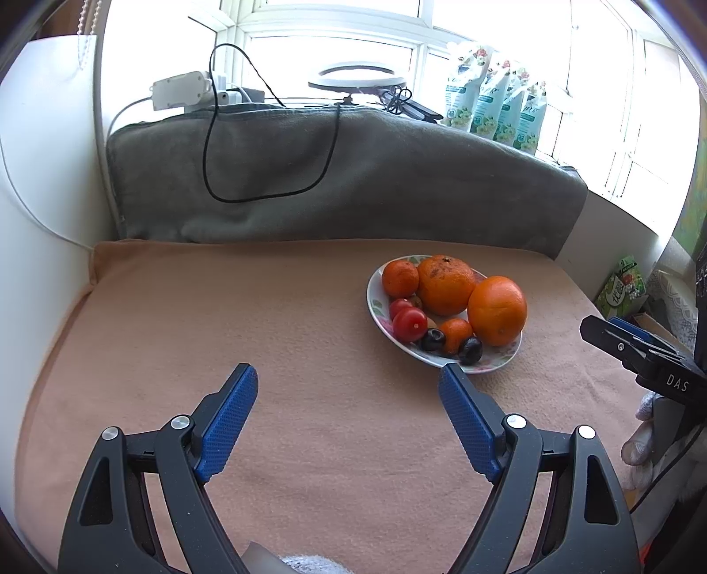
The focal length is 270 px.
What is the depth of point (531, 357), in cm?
25.9
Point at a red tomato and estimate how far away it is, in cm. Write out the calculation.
Pixel: (411, 321)
Edges: (393, 324), (427, 324)
Apparent size = 427 − 393 = 34 px
Real size ≈ 3.0 cm
Distance = focal length × real size / apparent size = 270 × 3.0 / 34 = 23.8 cm
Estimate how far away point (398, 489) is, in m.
0.15
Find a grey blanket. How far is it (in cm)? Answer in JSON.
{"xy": [401, 178], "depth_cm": 32.0}
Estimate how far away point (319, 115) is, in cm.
27.5
